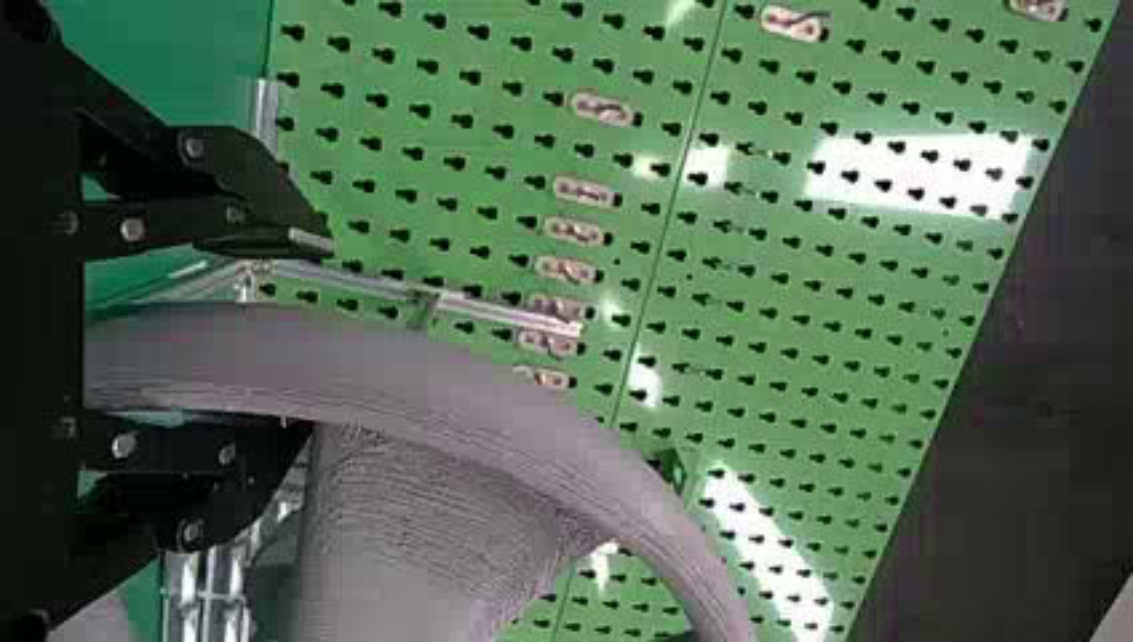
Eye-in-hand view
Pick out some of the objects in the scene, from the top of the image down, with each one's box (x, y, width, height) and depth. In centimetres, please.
green perforated metal panel: [270, 0, 844, 642], 77.6 cm
small metal plate: [572, 94, 64, 34], 69.7 cm
small metal plate: [553, 177, 67, 32], 72.2 cm
small metal plate: [542, 217, 65, 29], 73.9 cm
small metal plate: [534, 257, 67, 29], 75.1 cm
small metal plate: [526, 292, 67, 32], 76.4 cm
small metal plate: [516, 329, 64, 29], 77.6 cm
small metal plate: [513, 364, 59, 27], 78.9 cm

